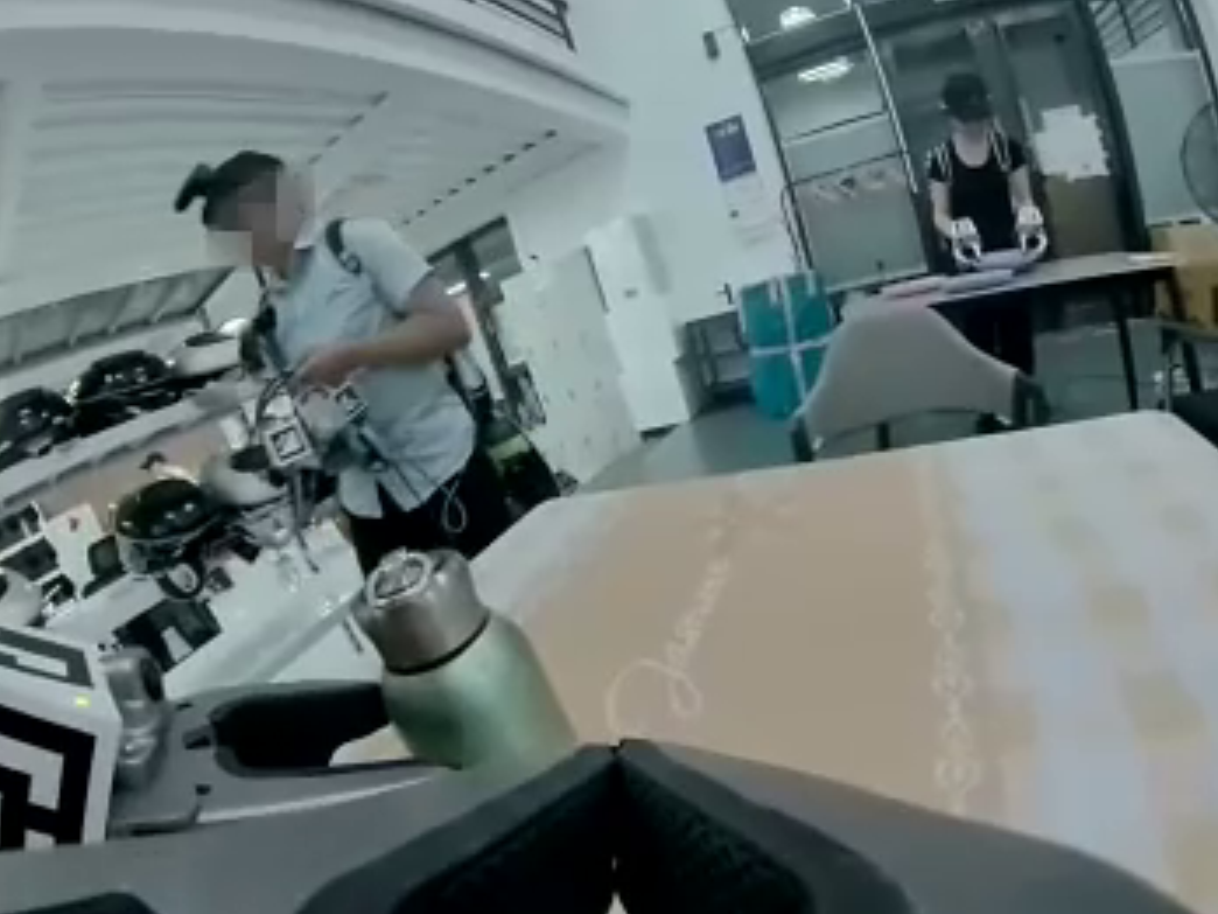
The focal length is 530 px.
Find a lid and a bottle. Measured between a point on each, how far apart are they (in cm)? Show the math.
Lid: pixel (425, 611), depth ≈ 19.8 cm
Bottle: pixel (470, 698), depth ≈ 20.5 cm
Offset across the image ≈ 4.1 cm
Depth offset = 20.5 - 19.8 = 0.7 cm
Straight-line distance = sqrt(offset across the image^2 + depth offset^2) = sqrt(4.1^2 + 0.7^2) = 4.2 cm
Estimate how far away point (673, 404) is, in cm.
411.7
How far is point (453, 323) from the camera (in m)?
1.02
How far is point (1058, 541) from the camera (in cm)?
27.4
